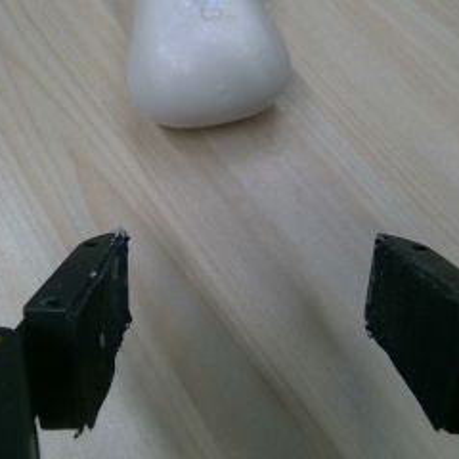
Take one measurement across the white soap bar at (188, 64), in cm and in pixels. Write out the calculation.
Actual size: about 4.8 cm
Endpoints: (129, 64), (289, 64)
Size in pixels = 289 - 129 = 160 px
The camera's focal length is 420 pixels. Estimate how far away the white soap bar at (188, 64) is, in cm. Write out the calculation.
Depth = focal length * actual size / size in pixels = 420 * 4.8 / 160 = 12.6 cm
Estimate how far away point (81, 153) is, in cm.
14.5
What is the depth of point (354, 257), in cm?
13.5
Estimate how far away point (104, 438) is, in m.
0.122
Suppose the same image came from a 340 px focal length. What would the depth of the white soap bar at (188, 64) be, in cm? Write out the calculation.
Depth = focal length * actual size / size in pixels = 340 * 4.8 / 160 = 10.2 cm
